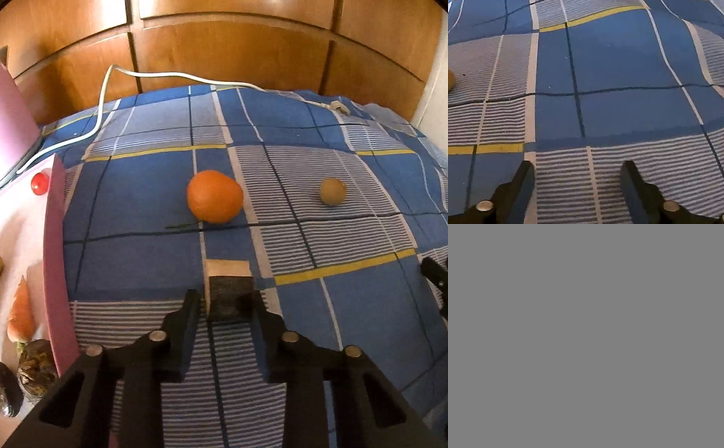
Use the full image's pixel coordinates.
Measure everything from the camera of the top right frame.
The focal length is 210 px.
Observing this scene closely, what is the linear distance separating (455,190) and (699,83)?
22.1 cm

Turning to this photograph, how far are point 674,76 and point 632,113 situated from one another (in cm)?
6.7

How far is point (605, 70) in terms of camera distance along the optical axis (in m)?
0.187

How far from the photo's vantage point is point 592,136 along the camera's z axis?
0.467 ft

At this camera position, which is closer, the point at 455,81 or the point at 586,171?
the point at 586,171

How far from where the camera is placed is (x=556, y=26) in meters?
0.233

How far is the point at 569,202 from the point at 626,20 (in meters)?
0.188

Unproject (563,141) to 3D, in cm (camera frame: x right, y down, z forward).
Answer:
(-1.5, 2.0, 13.9)

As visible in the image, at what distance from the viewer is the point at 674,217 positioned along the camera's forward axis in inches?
2.69

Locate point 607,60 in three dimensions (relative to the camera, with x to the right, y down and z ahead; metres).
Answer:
(0.021, -0.050, 0.197)

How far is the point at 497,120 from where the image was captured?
15.0 centimetres

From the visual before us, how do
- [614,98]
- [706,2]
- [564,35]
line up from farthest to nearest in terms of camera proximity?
[706,2] → [564,35] → [614,98]

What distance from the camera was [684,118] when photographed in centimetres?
15.3

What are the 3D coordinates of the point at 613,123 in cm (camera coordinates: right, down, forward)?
(2.0, 0.8, 15.0)

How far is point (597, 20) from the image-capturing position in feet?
0.723

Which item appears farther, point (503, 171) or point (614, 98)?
point (614, 98)

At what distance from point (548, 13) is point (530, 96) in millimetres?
132

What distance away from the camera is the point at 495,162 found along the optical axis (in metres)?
0.127

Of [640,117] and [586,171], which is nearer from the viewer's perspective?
[586,171]

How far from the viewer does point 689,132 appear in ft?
0.475

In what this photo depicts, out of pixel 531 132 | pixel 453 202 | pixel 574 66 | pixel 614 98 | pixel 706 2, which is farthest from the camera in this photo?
pixel 706 2

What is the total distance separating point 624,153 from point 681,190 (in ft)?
0.149

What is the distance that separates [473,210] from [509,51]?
0.177m
